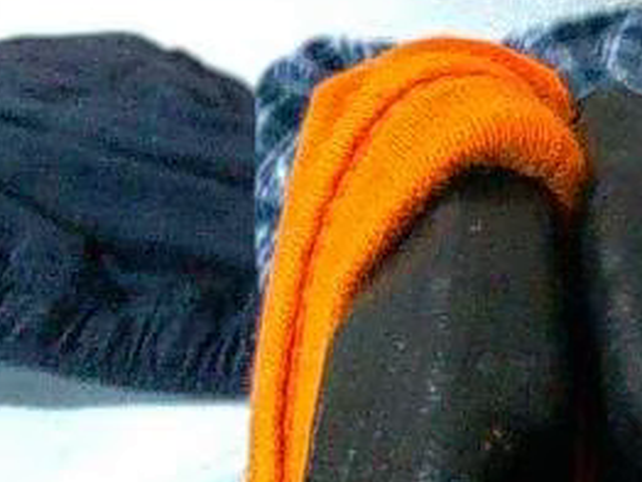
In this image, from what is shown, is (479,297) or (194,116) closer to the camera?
(479,297)

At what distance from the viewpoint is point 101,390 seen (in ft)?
1.217

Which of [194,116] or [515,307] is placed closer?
[515,307]

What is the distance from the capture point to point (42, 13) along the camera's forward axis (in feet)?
2.633

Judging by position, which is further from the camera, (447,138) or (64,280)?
(64,280)

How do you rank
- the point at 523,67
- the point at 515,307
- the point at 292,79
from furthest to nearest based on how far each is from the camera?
the point at 292,79
the point at 523,67
the point at 515,307

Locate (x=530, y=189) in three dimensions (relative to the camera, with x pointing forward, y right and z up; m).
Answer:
(0.072, 0.015, 0.004)

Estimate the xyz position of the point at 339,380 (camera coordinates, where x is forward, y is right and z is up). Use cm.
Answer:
(6.5, 0.1, -0.9)

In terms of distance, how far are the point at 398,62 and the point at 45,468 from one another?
0.939 ft

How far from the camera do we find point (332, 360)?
67mm

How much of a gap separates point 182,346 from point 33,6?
0.537m

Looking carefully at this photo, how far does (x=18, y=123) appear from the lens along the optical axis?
44.0 cm

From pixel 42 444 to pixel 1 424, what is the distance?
0.019 m

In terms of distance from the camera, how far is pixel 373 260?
7.0cm

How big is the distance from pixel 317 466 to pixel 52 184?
1.184ft

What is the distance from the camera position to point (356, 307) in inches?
2.71

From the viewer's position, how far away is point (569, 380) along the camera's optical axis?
6.1 cm

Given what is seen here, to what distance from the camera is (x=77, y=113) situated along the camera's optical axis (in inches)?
17.33

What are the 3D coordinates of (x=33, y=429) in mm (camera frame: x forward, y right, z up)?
(356, -94, -61)

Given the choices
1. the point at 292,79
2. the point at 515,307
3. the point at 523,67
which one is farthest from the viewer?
the point at 292,79

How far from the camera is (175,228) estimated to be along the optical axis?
1.292 ft
